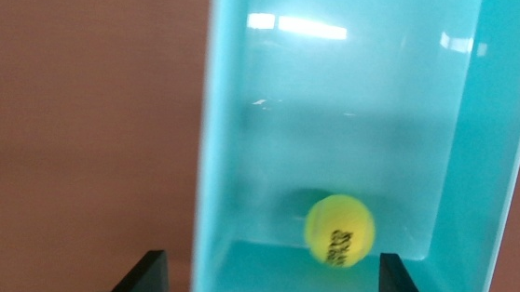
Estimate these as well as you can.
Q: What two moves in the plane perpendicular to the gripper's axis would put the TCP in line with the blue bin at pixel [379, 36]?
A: You'd move 9.0 centimeters right and 12.9 centimeters up.
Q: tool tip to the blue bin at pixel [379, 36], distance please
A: 25.7 centimeters.
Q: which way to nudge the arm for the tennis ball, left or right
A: Confirmed: right.
